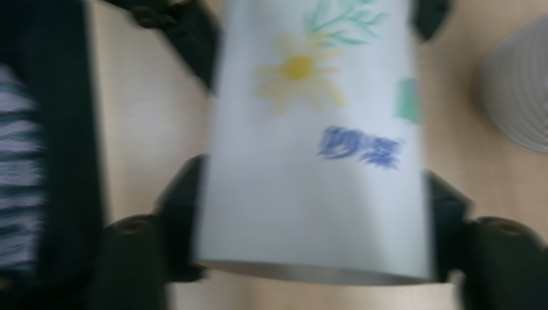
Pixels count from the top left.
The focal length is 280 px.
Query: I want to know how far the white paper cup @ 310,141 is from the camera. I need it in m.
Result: 0.055 meters
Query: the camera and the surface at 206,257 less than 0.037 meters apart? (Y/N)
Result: N
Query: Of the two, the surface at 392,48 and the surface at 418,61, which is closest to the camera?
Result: the surface at 392,48
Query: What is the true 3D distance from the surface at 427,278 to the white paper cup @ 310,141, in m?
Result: 0.040 meters
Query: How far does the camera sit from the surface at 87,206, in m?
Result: 0.195 meters
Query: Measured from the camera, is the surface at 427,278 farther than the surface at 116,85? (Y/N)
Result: N
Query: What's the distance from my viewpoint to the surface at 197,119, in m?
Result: 0.173 meters
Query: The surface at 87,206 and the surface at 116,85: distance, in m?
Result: 0.087 meters
